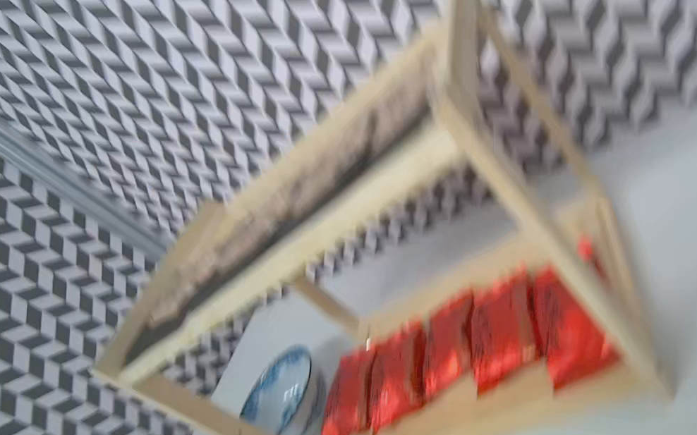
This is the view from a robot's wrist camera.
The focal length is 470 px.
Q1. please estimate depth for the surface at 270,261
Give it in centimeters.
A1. 24.3

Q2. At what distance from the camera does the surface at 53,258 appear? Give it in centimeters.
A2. 78.2

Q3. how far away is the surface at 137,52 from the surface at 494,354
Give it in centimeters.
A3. 53.3

